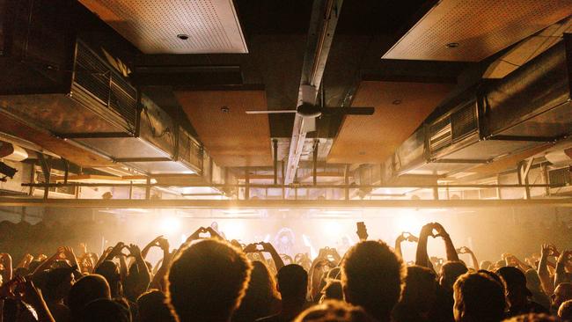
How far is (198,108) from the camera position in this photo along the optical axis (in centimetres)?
468

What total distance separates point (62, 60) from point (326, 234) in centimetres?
1535

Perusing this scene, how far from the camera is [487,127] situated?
4.30 metres

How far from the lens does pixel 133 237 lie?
15.6 meters

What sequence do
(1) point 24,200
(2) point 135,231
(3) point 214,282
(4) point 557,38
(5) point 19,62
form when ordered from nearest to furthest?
(3) point 214,282
(5) point 19,62
(4) point 557,38
(1) point 24,200
(2) point 135,231

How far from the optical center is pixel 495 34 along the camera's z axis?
120 inches

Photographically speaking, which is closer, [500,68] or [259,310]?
[259,310]

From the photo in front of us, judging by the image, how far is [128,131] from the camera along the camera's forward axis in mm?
4277

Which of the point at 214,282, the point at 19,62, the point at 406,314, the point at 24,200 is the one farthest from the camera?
the point at 24,200

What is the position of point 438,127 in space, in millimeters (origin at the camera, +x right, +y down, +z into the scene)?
(2278, -505, 5609)

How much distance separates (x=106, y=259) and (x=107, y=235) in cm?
1116

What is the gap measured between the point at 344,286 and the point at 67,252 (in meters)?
4.05

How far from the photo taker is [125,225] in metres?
15.2

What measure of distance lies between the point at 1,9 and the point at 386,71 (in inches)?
161

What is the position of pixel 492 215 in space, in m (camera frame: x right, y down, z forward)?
(6.97, 1.83, 12.70)

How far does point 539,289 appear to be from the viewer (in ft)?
12.8

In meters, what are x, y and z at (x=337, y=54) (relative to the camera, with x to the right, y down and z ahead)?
(0.63, -1.29, 4.57)

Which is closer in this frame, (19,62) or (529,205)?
(19,62)

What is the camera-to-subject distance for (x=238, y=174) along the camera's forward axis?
420 inches

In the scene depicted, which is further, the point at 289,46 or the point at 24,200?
the point at 24,200

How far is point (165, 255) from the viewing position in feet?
13.3

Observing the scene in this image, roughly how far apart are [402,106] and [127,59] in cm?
333

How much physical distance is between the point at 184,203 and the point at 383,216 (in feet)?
39.8
